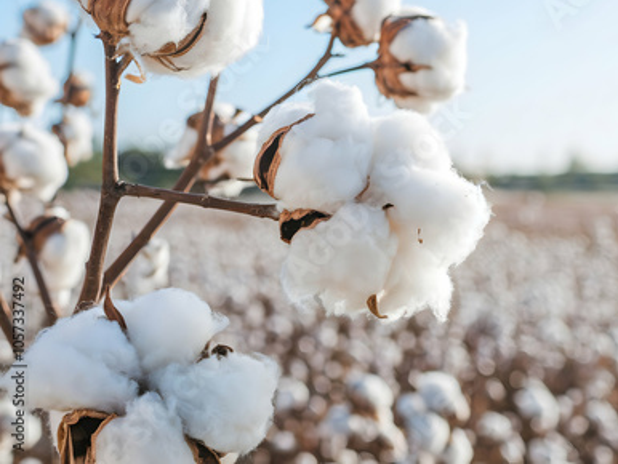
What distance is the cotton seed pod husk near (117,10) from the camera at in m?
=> The cotton seed pod husk near (117,10) lies at roughly 0.346 m from the camera.
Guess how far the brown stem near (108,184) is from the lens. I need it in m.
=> The depth of the brown stem near (108,184) is 0.385 m.
